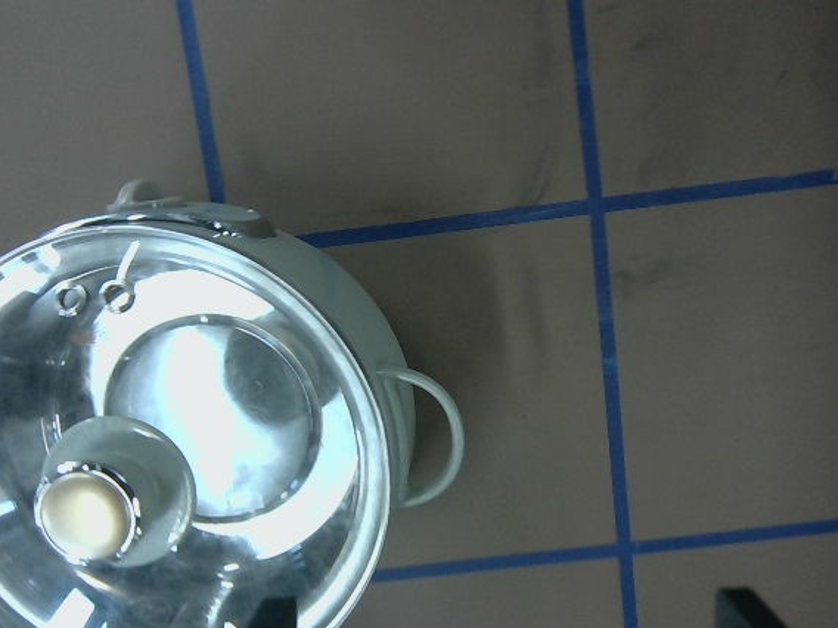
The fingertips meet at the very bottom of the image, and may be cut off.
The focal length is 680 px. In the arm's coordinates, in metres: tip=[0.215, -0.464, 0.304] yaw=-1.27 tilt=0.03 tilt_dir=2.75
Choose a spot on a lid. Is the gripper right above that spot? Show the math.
Lid: at (183, 463)
Spot straight below the gripper: (479, 386)
Error right in the picture ~ -0.136 m
Error up in the picture ~ -0.006 m
Picture right, in the arm's axes = (cos(yaw), sin(yaw)) = (cos(-1.27), sin(-1.27)) = (0.296, -0.955)
Picture up, in the arm's axes = (-sin(yaw), cos(yaw)) = (0.955, 0.296)
Move = error right * picture right + error up * picture up = -0.136 * (0.296, -0.955) + (-0.006) * (0.955, 0.296) = (-0.046, 0.128) m
Target = tip + move = (0.215, -0.464) + (-0.046, 0.128) = (0.169, -0.336) m
Distance to move = sqrt((-0.046)**2 + 0.128**2) = 0.136 m
Lined up (within 0.02 m)? 0.136 >= 0.02, so no
